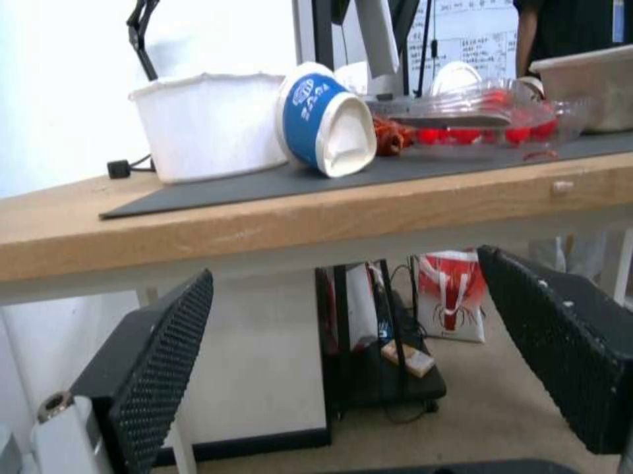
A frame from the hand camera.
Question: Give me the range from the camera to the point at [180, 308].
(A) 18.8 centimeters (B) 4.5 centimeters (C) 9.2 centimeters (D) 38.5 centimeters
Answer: C

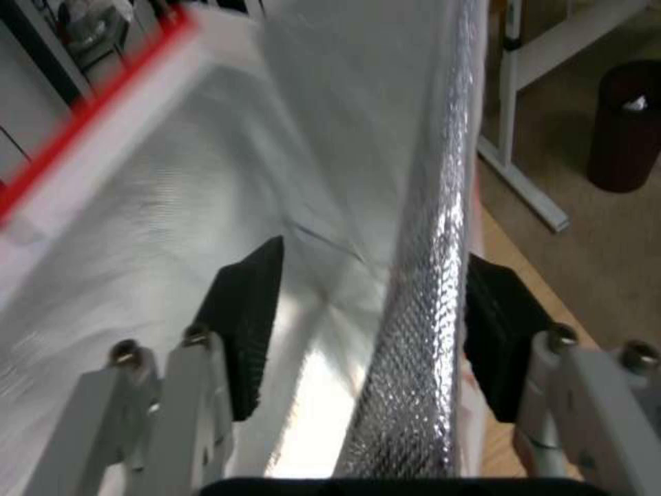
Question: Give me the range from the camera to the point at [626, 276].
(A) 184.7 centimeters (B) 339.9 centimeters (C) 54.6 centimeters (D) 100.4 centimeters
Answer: D

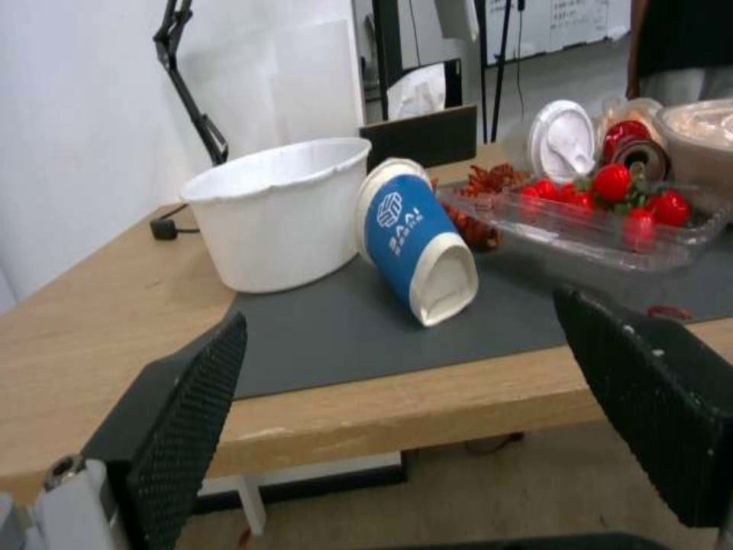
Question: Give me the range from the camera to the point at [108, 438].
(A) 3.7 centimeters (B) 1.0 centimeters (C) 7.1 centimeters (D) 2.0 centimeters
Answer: C

